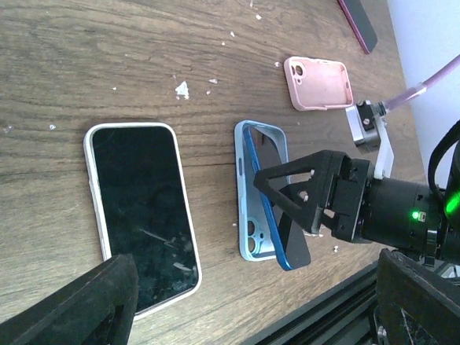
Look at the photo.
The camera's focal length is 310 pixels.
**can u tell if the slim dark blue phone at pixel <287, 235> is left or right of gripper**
right

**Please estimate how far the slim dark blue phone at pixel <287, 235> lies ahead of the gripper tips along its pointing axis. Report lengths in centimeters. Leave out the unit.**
15.8

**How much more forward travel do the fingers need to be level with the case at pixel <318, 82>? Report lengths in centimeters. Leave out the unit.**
40.6

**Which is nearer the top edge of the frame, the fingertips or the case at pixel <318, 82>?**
the case at pixel <318, 82>

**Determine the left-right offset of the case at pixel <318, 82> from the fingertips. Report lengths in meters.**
right 0.097

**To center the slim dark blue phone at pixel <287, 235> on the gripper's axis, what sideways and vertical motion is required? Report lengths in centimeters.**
right 2.9 / down 11.3

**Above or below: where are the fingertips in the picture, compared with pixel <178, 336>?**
above

